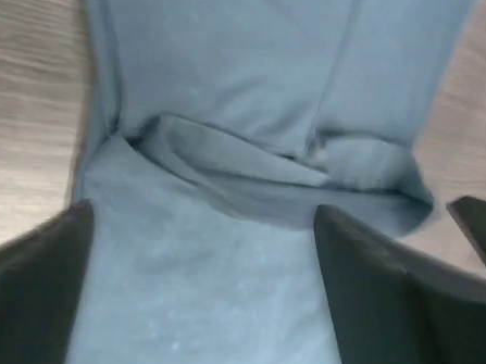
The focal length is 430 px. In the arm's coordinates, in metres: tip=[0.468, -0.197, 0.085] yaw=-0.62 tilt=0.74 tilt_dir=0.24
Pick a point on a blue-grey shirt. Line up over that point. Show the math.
Blue-grey shirt: pixel (237, 55)
Spot straight below the gripper: (132, 151)
Gap right in the picture ≈ 0.058 m
Gap up in the picture ≈ 0.043 m
Picture right, in the arm's axes = (cos(yaw), sin(yaw)) = (cos(-0.62), sin(-0.62)) = (0.814, -0.581)
Picture up, in the arm's axes = (-sin(yaw), cos(yaw)) = (0.581, 0.814)
Move = gap right * picture right + gap up * picture up = 0.058 * (0.814, -0.581) + 0.043 * (0.581, 0.814) = (0.072, 0.001) m
Goal = tip + move = (0.468, -0.197) + (0.072, 0.001) = (0.540, -0.196) m
Distance to move = sqrt(0.072^2 + 0.001^2) = 0.072 m
Lined up before moving (within 0.02 m)? 0.072 >= 0.02, so no
